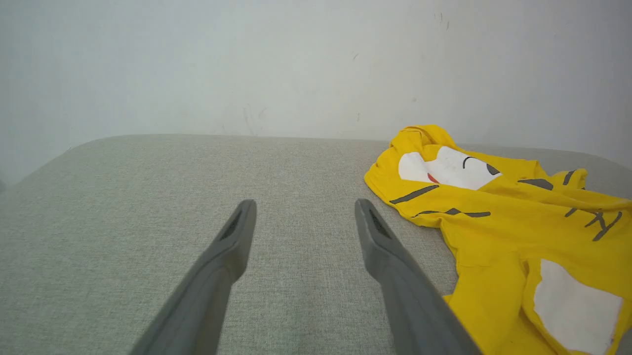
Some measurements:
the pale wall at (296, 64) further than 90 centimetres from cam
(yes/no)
no
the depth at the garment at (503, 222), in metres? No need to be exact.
0.23 metres
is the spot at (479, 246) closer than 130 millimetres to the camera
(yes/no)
no
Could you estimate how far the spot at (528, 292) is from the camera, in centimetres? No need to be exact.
16 centimetres
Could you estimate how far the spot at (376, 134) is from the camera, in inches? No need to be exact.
24 inches
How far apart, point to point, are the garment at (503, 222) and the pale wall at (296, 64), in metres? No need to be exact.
0.45 metres
